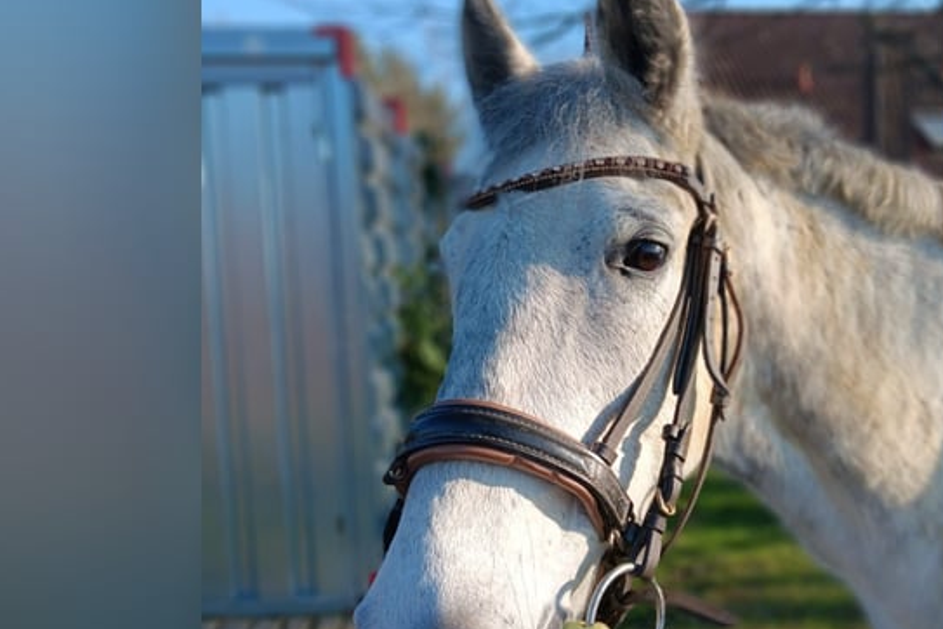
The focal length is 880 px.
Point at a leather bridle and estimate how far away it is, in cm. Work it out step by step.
Position in the image: (596, 463)
Edges: (388, 549), (711, 198)
Span in pixels = √((711 - 388)² + (549 - 198)²) = 477 px
Real span ≈ 43.0 cm
Depth = focal length · real span / span in pixels = 880 · 43.0 / 477 = 79.3 cm
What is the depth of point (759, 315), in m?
0.97
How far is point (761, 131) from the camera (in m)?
1.04
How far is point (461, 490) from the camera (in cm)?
71.1
